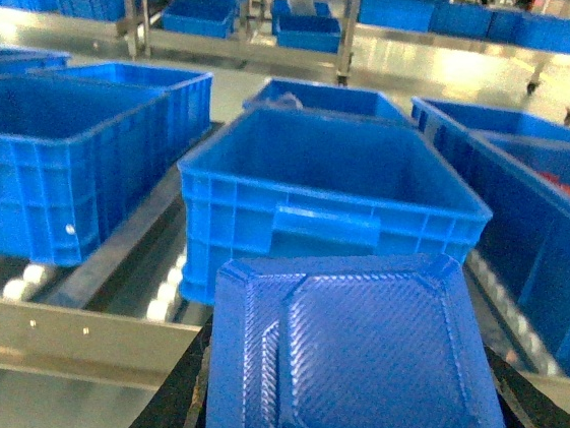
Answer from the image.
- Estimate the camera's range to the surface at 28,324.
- 43.2 centimetres
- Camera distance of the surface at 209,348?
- 7.0 centimetres
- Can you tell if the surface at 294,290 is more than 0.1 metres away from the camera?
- No
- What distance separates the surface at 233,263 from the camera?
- 7.3 centimetres
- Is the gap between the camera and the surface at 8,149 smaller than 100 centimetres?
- Yes
